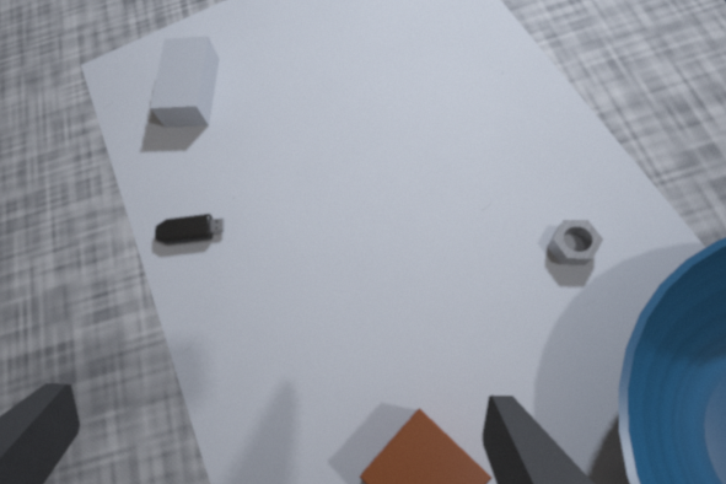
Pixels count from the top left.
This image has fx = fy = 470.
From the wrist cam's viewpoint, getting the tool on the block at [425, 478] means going down.
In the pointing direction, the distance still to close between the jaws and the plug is 16.5 centimetres.
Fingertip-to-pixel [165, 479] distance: 16.4 centimetres.
